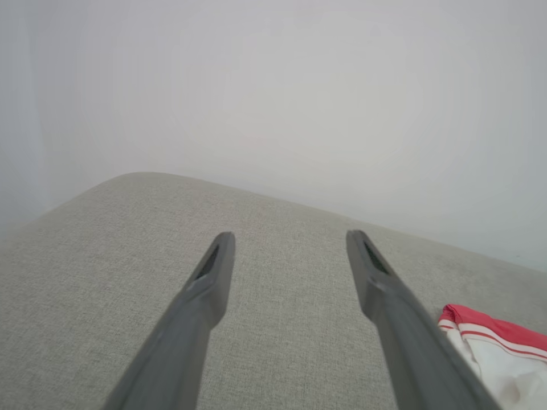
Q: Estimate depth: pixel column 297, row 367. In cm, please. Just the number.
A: 22.7
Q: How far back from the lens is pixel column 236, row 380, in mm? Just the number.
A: 213
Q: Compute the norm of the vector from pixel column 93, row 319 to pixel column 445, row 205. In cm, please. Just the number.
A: 69.0
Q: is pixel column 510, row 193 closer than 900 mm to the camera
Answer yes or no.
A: Yes
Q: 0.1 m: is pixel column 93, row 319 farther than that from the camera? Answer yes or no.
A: Yes
